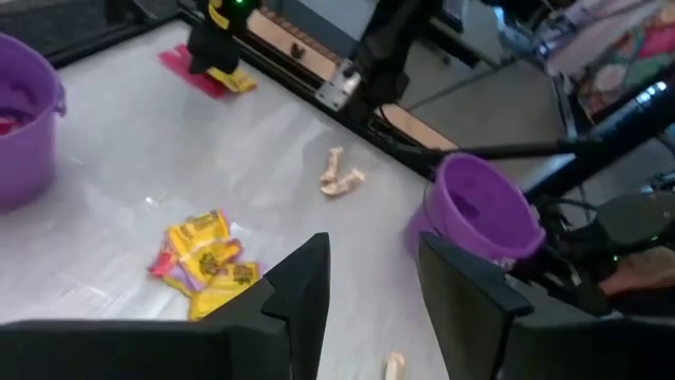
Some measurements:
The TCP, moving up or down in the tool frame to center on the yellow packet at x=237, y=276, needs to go 159mm down.
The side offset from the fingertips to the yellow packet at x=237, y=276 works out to 124mm to the left.
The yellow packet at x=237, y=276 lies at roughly 377mm from the camera.
